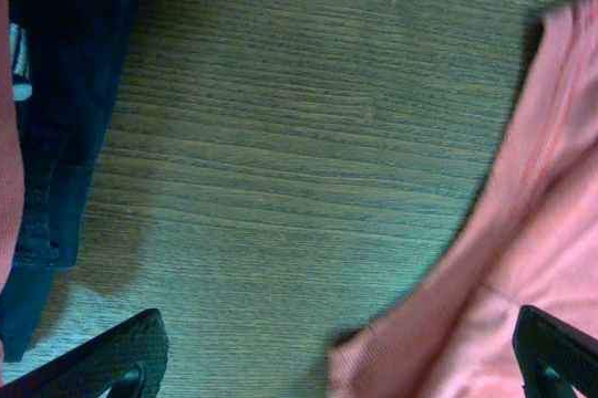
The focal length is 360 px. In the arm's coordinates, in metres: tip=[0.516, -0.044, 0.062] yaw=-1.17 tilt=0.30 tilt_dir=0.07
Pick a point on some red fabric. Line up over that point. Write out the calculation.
Red fabric: at (575, 247)
Going straight down, the gripper lands at: (324, 249)
Offset right in the picture: about 0.122 m
Offset up in the picture: about -0.001 m
Picture right, in the arm's axes = (cos(yaw), sin(yaw)) = (cos(-1.17), sin(-1.17)) = (0.390, -0.921)
Picture up, in the arm's axes = (-sin(yaw), cos(yaw)) = (0.921, 0.390)
Move = offset right * picture right + offset up * picture up = 0.122 * (0.390, -0.921) + (-0.001) * (0.921, 0.390) = (0.047, -0.113) m
Goal = tip + move = (0.516, -0.044) + (0.047, -0.113) = (0.563, -0.157) m
Length of the move = sqrt(0.047^2 + (-0.113)^2) = 0.122 m
Lined up before the move (within 0.02 m)? 0.122 >= 0.02, so no
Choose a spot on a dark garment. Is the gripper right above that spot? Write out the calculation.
Dark garment: at (78, 28)
Going straight down, the gripper lands at: (324, 249)
Offset right in the picture: about -0.079 m
Offset up in the picture: about 0.082 m
Picture right, in the arm's axes = (cos(yaw), sin(yaw)) = (cos(-1.17), sin(-1.17)) = (0.390, -0.921)
Picture up, in the arm's axes = (-sin(yaw), cos(yaw)) = (0.921, 0.390)
Move = offset right * picture right + offset up * picture up = -0.079 * (0.390, -0.921) + 0.082 * (0.921, 0.390) = (0.045, 0.105) m
Goal = tip + move = (0.516, -0.044) + (0.045, 0.105) = (0.561, 0.061) m
Length of the move = sqrt(0.045^2 + 0.105^2) = 0.114 m
Lined up (within 0.02 m)? 0.114 >= 0.02, so no
